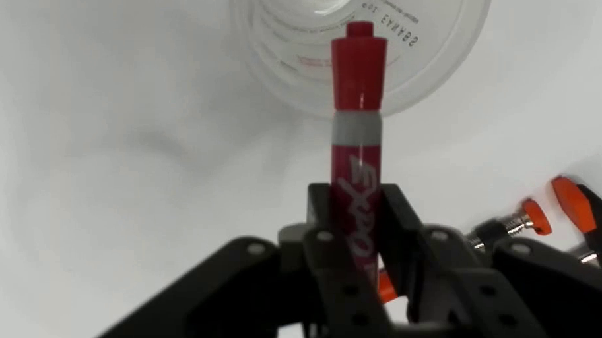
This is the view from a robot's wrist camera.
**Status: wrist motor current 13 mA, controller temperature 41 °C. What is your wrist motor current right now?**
13 mA

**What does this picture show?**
It shows a black gripper holding a red Expo marker over a white surface, with a clear round plastic item and some orange and black objects nearby.

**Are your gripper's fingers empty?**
No, they are holding a marker.

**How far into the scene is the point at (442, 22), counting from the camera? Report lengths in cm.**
19.2

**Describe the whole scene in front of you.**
A black gripper is holding a red Expo marker upright in the view, above a white surface. Behind the marker's cap is a round, clear plastic item with some printing on it. At the lower right are some orange and black objects with metal parts, partly hidden by the gripper.

